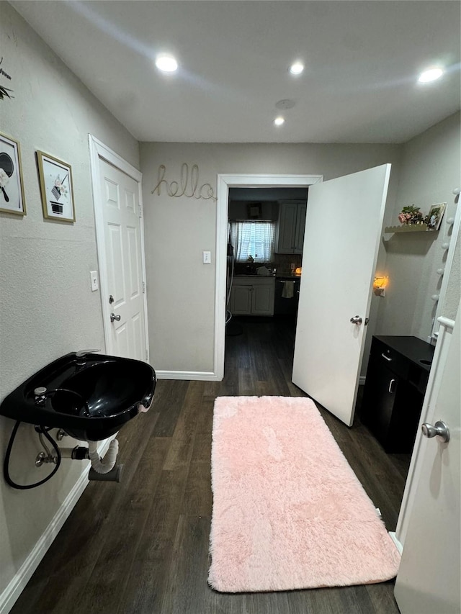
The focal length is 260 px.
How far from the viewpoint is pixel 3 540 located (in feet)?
3.23

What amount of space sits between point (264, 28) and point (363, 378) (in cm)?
285

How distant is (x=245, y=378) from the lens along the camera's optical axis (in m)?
2.84

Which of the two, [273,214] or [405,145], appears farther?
[273,214]

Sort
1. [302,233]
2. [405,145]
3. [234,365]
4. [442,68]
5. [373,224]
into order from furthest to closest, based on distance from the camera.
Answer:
1. [302,233]
2. [234,365]
3. [405,145]
4. [373,224]
5. [442,68]

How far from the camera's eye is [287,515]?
1382mm

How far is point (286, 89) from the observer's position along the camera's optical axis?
4.79ft

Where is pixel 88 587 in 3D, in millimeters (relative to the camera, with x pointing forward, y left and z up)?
(1090, 605, -1200)

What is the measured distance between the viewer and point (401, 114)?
1746mm

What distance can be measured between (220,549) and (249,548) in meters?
0.14

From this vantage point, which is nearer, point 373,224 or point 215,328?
point 373,224

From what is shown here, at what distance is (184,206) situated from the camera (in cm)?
240

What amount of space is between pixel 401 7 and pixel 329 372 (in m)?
2.16

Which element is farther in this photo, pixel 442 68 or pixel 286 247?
pixel 286 247

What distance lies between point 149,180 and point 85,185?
974 millimetres

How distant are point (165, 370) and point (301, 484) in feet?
5.67

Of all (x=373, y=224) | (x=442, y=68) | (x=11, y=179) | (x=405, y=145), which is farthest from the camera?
(x=405, y=145)

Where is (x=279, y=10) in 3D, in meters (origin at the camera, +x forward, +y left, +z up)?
(0.97, -0.19, 1.13)

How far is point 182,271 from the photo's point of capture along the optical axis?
2.54 meters

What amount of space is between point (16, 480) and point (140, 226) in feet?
6.47

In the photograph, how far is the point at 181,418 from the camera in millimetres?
2178

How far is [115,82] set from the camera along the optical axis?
4.70 feet

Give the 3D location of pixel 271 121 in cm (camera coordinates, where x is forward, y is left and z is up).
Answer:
(185, -30, 135)
